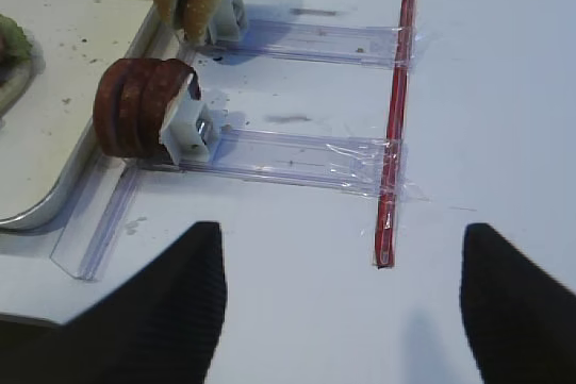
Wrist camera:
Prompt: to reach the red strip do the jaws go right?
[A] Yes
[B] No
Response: [A] Yes

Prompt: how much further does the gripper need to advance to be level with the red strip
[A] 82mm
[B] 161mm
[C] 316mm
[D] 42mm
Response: [B] 161mm

